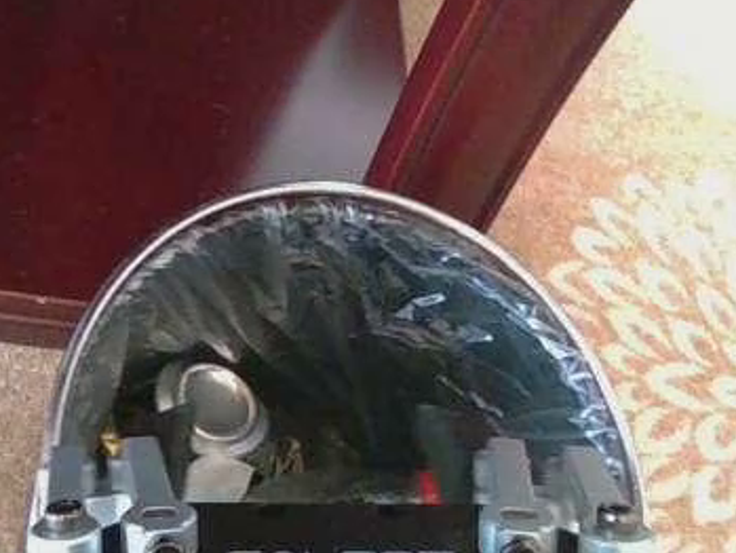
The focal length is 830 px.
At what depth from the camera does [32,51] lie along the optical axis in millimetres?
544

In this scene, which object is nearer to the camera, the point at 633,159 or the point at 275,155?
the point at 275,155

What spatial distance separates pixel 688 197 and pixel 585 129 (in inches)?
4.76

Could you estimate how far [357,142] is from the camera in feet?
2.015

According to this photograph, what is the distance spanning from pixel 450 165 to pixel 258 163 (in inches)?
6.94

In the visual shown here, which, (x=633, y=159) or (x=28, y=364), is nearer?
(x=28, y=364)

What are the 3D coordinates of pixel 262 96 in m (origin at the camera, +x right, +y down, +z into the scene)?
(-0.078, -0.134, 0.602)

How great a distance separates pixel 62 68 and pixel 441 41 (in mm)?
291

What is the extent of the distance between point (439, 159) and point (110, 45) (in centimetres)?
27.8

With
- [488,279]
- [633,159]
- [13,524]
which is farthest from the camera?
[633,159]

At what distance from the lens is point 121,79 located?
1.843 feet

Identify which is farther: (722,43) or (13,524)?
(722,43)

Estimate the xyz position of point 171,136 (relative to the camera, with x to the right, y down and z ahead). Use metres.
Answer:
(-0.135, -0.097, 0.556)

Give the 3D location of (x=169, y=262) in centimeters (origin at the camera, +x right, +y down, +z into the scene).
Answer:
(-7.9, -0.6, 32.3)

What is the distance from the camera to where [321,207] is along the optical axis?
34.3cm

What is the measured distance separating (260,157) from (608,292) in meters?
0.344

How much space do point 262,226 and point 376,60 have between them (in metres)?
0.362

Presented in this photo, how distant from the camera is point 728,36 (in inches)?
39.70

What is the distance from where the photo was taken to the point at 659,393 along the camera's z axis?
71.5 cm

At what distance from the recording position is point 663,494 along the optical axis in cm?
66.9

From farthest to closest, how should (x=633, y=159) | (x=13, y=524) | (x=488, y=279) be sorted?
(x=633, y=159)
(x=13, y=524)
(x=488, y=279)

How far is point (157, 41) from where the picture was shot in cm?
58.9

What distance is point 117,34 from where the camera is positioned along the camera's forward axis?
1.897ft
